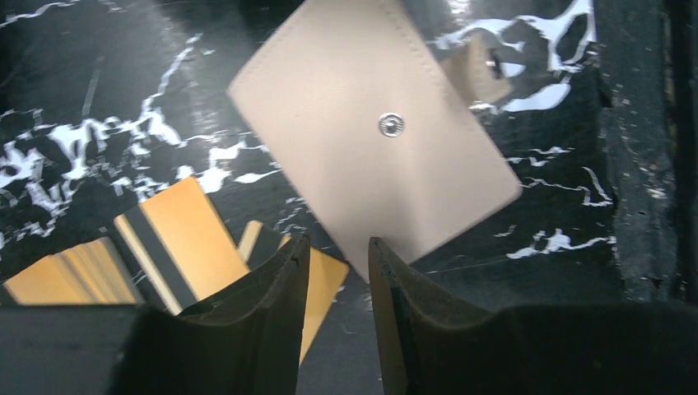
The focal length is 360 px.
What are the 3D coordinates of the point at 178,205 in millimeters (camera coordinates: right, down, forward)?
(-82, 2, 178)

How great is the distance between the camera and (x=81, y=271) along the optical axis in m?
0.179

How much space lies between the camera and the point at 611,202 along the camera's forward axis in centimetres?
15.1

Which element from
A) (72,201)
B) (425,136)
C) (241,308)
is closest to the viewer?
(241,308)

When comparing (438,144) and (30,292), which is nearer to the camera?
(438,144)

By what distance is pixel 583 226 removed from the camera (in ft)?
0.507

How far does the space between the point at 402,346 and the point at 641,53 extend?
161 mm

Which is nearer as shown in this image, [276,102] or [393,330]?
[393,330]

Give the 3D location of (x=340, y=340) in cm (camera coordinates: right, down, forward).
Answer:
(-0.1, 7.2, 18.4)

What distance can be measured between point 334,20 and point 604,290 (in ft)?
0.545

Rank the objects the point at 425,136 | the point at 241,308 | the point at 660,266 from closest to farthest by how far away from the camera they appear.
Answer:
the point at 241,308 < the point at 425,136 < the point at 660,266

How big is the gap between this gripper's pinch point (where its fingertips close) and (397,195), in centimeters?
3.4

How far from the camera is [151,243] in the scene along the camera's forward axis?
7.30 inches

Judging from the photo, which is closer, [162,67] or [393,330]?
[393,330]

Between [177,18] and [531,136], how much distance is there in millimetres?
162

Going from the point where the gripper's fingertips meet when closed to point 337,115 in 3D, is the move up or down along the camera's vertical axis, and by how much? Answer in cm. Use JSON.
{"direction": "up", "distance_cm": 5.3}

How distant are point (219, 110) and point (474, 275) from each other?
0.464 ft

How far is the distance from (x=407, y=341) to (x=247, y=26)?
0.477 ft

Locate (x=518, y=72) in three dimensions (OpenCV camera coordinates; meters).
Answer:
(0.072, -0.052, 0.144)

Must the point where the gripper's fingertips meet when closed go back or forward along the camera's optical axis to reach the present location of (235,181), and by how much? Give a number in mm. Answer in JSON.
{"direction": "forward", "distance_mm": 22}

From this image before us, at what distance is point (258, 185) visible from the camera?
0.170 meters

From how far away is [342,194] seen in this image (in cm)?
15.9

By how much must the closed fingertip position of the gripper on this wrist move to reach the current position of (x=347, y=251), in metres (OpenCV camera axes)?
(0.005, 0.006, 0.021)

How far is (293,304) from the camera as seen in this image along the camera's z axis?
10.4cm

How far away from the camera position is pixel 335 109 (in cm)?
14.6

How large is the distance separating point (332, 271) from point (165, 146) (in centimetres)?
10.1

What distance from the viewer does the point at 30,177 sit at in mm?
186
